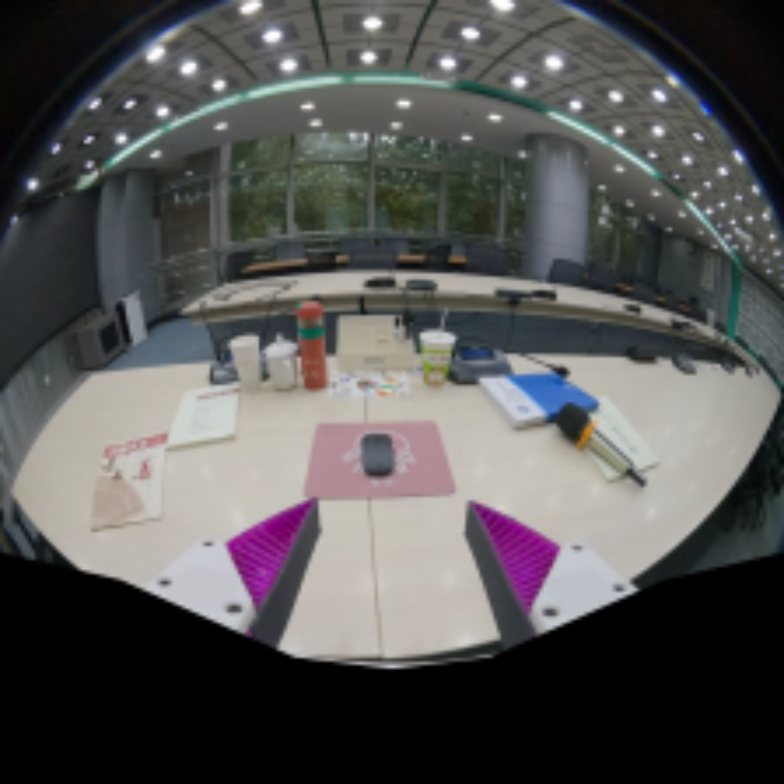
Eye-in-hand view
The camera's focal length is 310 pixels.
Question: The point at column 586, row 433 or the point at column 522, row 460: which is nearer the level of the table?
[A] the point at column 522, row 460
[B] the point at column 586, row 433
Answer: A

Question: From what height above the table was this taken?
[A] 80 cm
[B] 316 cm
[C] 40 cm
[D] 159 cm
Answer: C

